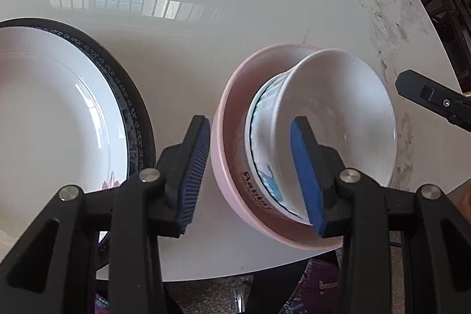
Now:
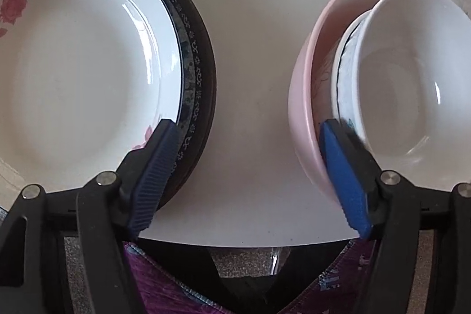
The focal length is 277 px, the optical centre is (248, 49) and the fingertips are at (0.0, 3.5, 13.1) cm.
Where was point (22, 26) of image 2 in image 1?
out of view
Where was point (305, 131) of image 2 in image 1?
[227, 184]
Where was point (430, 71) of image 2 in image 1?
[339, 119]
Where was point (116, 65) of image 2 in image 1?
[69, 132]
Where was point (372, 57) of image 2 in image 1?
[287, 111]
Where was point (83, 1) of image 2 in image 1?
[34, 74]
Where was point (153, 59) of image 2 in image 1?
[101, 127]
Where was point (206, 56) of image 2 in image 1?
[144, 120]
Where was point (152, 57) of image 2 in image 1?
[99, 124]
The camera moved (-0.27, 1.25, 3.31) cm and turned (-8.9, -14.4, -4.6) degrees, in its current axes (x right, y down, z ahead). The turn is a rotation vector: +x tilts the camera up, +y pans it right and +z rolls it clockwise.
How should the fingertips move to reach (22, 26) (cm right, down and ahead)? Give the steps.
In image 1: out of view, so can't triangulate
Depth by eye: about 14.7 cm
Right of the camera: about -16.1 cm
Down from the camera: about -1.6 cm
From the fingertips = (right, down, depth) - fingertips = (-16.1, -1.6, 14.7) - (0.0, 3.5, 13.1) = (-16.1, -5.1, 1.6) cm
Would the fingertips close on that exact spot? no
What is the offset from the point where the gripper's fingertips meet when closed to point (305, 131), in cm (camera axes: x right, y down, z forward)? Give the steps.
In image 1: (227, 184)
Lens distortion: too large to triangulate
Depth by eye: about 10.9 cm
Right of the camera: about 2.4 cm
Down from the camera: about 3.4 cm
From the fingertips = (right, down, depth) - fingertips = (2.4, 3.4, 10.9) - (0.0, 3.5, 13.1) = (2.4, -0.1, -2.2) cm
Would the fingertips close on that exact spot? maybe
